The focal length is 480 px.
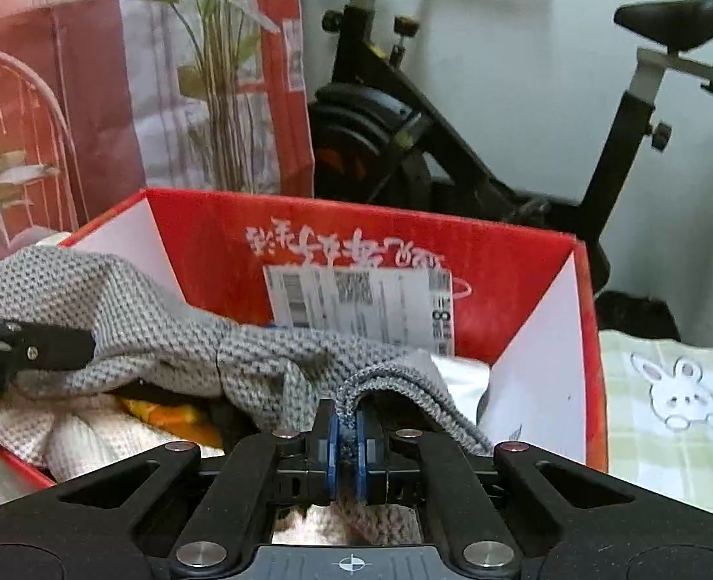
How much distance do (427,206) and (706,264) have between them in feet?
2.311

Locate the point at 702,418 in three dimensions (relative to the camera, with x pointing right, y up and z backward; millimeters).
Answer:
(263, -96, -293)

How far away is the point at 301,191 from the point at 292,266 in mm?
716

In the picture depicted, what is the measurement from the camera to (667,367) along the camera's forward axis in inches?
13.77

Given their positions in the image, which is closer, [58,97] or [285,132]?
[58,97]

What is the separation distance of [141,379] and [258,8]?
787mm

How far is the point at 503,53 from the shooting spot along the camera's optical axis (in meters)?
1.037

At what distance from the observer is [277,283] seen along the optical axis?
33.7 centimetres

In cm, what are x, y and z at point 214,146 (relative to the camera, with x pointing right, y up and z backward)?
(-24.5, 24.9, -79.9)

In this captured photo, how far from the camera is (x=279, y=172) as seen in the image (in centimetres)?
94.5

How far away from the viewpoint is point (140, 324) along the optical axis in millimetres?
192

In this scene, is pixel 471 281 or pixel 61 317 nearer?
pixel 61 317

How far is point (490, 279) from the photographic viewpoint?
0.283 m

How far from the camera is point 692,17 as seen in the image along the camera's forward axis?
52.4 centimetres

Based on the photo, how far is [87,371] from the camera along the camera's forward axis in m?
0.186

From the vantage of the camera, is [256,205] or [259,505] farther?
[256,205]

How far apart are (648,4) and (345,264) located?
0.736m

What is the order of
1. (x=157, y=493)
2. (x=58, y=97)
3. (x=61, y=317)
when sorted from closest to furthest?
(x=157, y=493)
(x=61, y=317)
(x=58, y=97)

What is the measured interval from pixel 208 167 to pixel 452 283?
63.4cm

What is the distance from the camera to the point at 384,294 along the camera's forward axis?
31.1cm

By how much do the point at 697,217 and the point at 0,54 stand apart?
1362 millimetres

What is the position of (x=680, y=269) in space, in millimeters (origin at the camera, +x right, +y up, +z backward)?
(812, 54, -1031)

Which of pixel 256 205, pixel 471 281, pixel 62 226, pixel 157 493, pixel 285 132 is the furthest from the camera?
pixel 285 132
